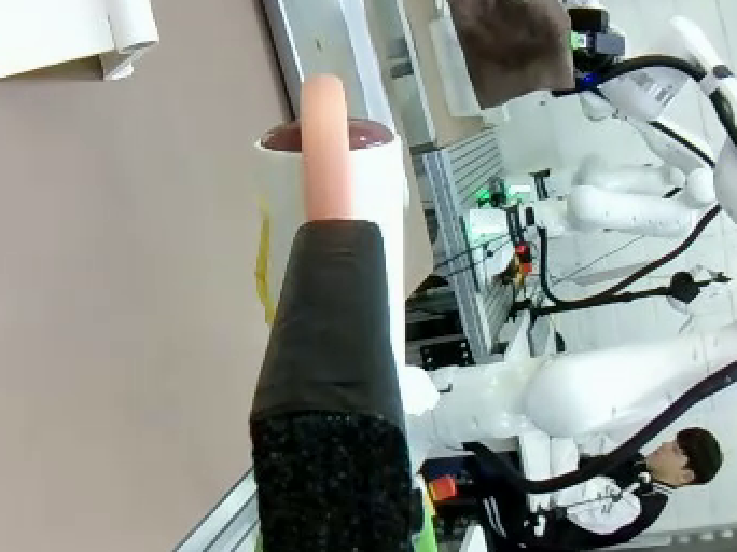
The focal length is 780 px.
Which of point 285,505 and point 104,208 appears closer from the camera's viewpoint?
point 285,505

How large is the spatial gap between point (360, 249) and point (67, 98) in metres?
0.425

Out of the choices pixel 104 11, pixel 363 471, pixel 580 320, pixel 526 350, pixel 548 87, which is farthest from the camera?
pixel 580 320

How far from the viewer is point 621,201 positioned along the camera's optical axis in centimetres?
206.9

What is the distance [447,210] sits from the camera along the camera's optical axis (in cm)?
217.2

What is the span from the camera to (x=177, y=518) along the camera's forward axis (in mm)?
532

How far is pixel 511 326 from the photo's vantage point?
8.187ft

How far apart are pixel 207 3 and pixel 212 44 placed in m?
0.043

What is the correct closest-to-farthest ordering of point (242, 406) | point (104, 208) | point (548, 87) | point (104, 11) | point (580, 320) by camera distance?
1. point (104, 11)
2. point (104, 208)
3. point (242, 406)
4. point (548, 87)
5. point (580, 320)

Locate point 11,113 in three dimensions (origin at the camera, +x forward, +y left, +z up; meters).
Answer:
(0.438, 0.216, 0.102)

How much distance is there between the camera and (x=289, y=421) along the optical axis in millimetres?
91

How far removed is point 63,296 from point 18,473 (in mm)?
117

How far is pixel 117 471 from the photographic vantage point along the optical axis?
0.483 meters

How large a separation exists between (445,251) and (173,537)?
1.734 m

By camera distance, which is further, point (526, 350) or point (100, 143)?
point (526, 350)

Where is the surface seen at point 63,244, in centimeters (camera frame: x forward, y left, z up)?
(46.9, 19.2, 2.1)

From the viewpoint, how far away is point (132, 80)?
1.858 ft

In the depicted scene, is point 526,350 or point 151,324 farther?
point 526,350

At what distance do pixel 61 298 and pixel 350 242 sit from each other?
37.5 cm

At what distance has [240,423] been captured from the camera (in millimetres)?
636

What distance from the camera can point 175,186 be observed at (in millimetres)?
600

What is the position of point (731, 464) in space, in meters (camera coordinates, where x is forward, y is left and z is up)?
(3.872, -1.994, -0.997)

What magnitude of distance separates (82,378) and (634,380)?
29.44 inches
